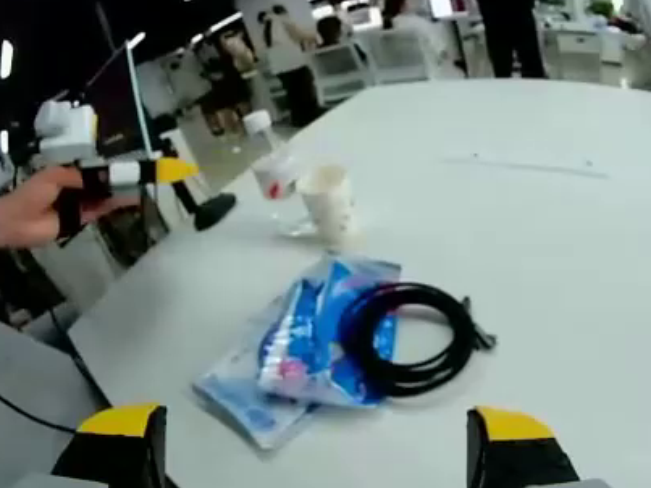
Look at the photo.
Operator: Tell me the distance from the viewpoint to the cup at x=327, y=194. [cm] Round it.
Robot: 39 cm.
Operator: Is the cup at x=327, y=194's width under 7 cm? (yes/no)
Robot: Yes.
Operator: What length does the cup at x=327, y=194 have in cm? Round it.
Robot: 10 cm.
